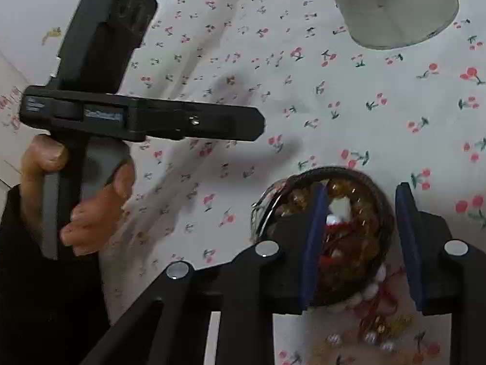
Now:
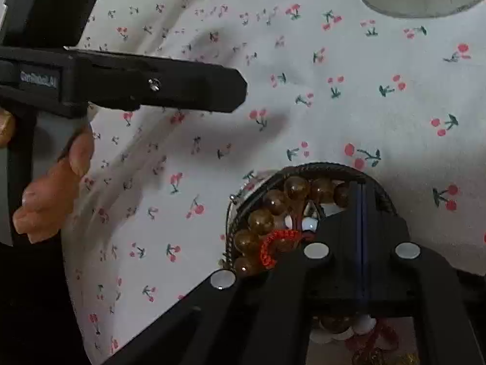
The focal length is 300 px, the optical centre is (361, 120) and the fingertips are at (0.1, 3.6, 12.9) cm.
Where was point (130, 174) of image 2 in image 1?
[165, 202]
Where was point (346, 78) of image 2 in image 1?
[342, 102]
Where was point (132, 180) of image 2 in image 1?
[168, 206]
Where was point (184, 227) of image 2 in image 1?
[218, 235]
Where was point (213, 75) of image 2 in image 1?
[237, 114]
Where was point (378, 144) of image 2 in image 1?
[366, 147]
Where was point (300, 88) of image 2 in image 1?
[308, 115]
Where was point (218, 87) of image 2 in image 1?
[241, 122]
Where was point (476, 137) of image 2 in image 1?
[443, 131]
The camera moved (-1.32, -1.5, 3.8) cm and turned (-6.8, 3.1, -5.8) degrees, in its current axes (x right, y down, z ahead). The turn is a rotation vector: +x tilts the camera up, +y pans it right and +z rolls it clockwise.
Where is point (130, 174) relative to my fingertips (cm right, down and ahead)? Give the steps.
Same point in image 1: (165, 202)
Lens distortion: large, but it has little effect on this depth
With the camera's turn undone = (165, 202) rotated by (6.8, -3.1, 5.8) degrees = (140, 146)
Parallax in y = 146 - 174 = -28 px
Pixels from centre = 146 - 120 = 26 px
Depth = (focal length * move down - pixels from centre * move ahead) / parallax = (300 * (-1.5) - 26 * 3.8) / (-28) = (-450 - 98.8) / (-28) = -548.8 / (-28) = 19.6 cm
Right of the camera ≈ -19.8 cm
Down from the camera ≈ 4.7 cm
From the fingertips = (right, down, depth) - fingertips = (-19.8, 4.7, 19.6) - (0.1, 3.6, 12.9) = (-19.9, 1.1, 6.7) cm
Would the fingertips close on that exact spot? no
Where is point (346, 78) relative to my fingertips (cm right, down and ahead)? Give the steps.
Same point in image 1: (342, 102)
Lens distortion: small
With the camera's turn undone = (342, 102) rotated by (6.8, -3.1, 5.8) degrees = (329, 63)
Parallax in x = 329 - 346 = -17 px
Pixels from centre = 329 - 361 = -32 px
Depth = (focal length * move right - pixels from centre * move ahead) / parallax = (300 * (-1.32) - (-32) * 3.8) / (-17) = (-396 - (-121.6)) / (-17) = -274.4 / (-17) = 16.1 cm
Right of the camera = (x - centre x) * depth / focal length = (346 - 361) * 16.1 / 300 = -0.8 cm
Down from the camera = (y - centre y) * depth / focal length = (78 - 120) * 16.1 / 300 = -2.3 cm
From the fingertips = (right, down, depth) - fingertips = (-0.8, -2.3, 16.1) - (0.1, 3.6, 12.9) = (-0.9, -5.9, 3.2) cm
Would the fingertips close on that exact spot? no
